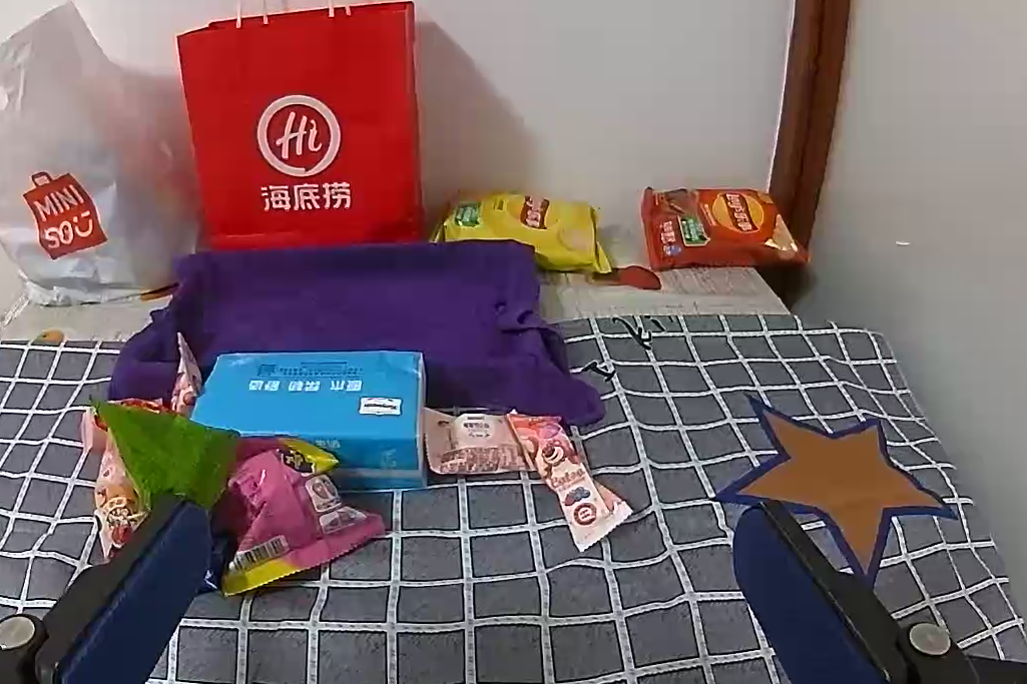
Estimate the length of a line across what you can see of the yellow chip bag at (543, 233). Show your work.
Physical size ≈ 16.5 cm
Opposite edges: (444, 219), (598, 241)
Size in pixels = √((598 − 444)² + (241 − 219)²) = 156 px
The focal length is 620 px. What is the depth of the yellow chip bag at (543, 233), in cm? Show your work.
Distance from the camera = focal length × physical size / size in pixels = 620 × 16.5 / 156 = 65.6 cm
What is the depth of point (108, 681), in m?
0.064
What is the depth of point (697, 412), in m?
0.456
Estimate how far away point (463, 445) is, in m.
0.409
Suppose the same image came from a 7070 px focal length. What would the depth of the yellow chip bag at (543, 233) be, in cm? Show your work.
Distance from the camera = focal length × physical size / size in pixels = 7070 × 16.5 / 156 = 747.8 cm
